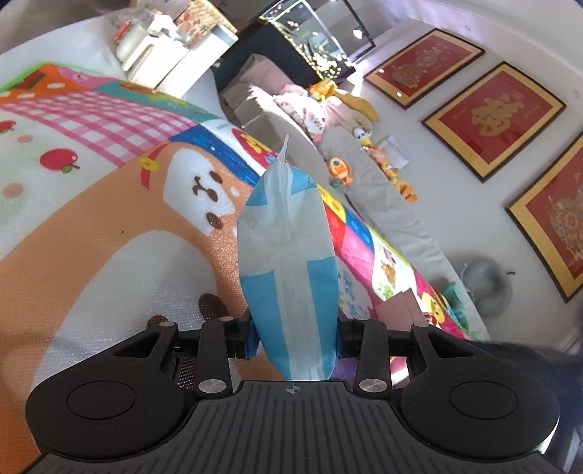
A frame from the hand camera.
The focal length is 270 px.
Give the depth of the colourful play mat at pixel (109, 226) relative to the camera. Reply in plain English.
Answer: The colourful play mat at pixel (109, 226) appears at a camera distance of 4.7 inches.
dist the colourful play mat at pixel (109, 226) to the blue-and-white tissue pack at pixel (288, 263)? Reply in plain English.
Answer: The blue-and-white tissue pack at pixel (288, 263) lies at a distance from the colourful play mat at pixel (109, 226) of about 3.8 inches.
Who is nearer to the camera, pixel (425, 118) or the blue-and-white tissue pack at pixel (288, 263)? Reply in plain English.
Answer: Out of pixel (425, 118) and the blue-and-white tissue pack at pixel (288, 263), closest to the camera is the blue-and-white tissue pack at pixel (288, 263).
